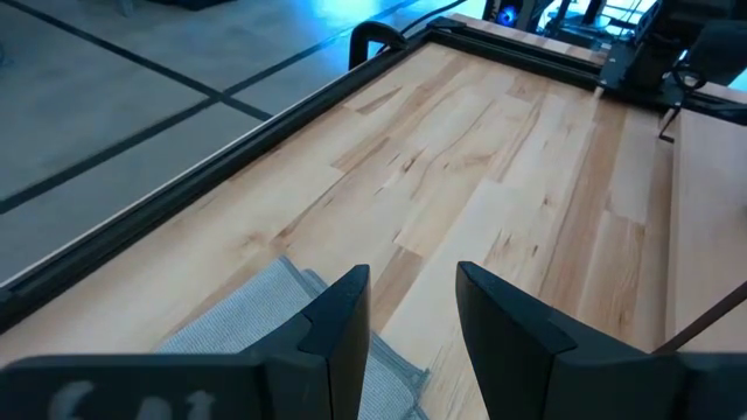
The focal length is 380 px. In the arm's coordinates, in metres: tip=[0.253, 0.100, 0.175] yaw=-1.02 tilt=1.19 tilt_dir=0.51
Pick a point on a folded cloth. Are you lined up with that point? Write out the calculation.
Folded cloth: pixel (244, 321)
Where the gripper would land if it went straight down: below the picture
Offset right in the picture ≈ -0.089 m
Offset up in the picture ≈ 0.078 m
Picture right, in the arm's axes = (cos(yaw), sin(yaw)) = (cos(-1.02), sin(-1.02)) = (0.523, -0.852)
Picture up, in the arm's axes = (-sin(yaw), cos(yaw)) = (0.852, 0.523)
Move = offset right × picture right + offset up × picture up = -0.089 × (0.523, -0.852) + 0.078 × (0.852, 0.523) = (0.020, 0.117) m
New position = tip + move = (0.253, 0.100) + (0.020, 0.117) = (0.273, 0.217) m
Length of the move = √(0.020² + 0.117²) = 0.119 m
Lined up (within 0.02 m)? 0.119 ≥ 0.02, so no
